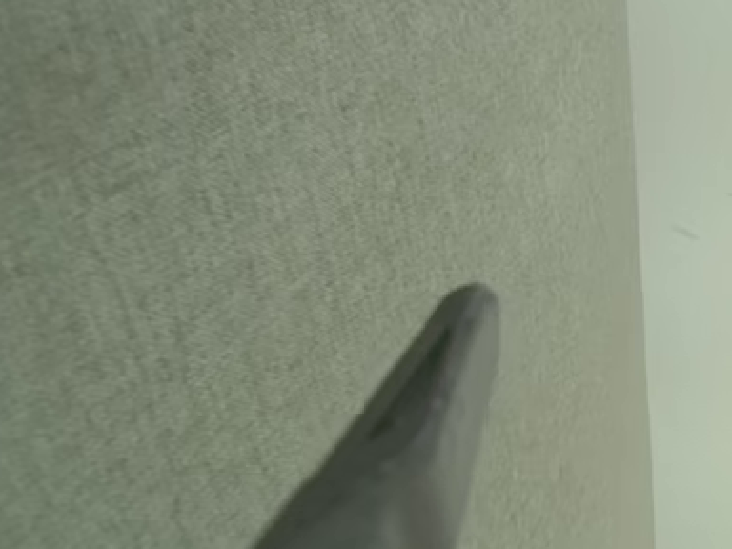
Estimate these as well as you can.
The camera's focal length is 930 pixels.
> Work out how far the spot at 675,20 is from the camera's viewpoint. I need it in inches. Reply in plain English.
The spot at 675,20 lies at roughly 22.4 inches from the camera.
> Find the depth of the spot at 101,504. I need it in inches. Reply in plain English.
The distance from the camera to the spot at 101,504 is 6.4 inches.
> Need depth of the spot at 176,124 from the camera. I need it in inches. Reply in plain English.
The spot at 176,124 appears at a camera distance of 6.6 inches.
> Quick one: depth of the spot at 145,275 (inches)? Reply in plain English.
Along the camera's viewing axis, the spot at 145,275 is 6.5 inches out.
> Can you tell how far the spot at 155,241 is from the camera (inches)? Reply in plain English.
In camera coordinates, the spot at 155,241 has a depth of 6.5 inches.
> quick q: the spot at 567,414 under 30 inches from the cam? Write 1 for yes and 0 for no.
1
